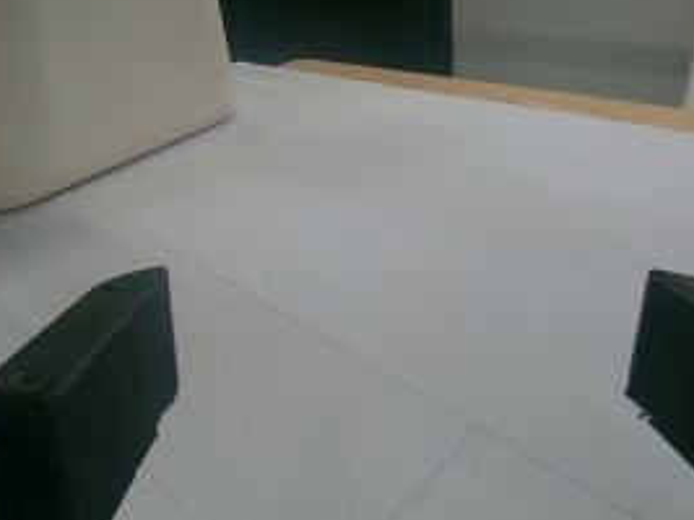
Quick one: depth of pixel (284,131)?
48.5 centimeters

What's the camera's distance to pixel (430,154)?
41.1 centimeters

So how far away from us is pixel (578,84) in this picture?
173.1 centimeters

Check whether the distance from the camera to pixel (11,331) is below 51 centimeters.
Yep

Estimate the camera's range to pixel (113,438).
7.4 centimeters

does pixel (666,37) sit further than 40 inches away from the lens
Yep

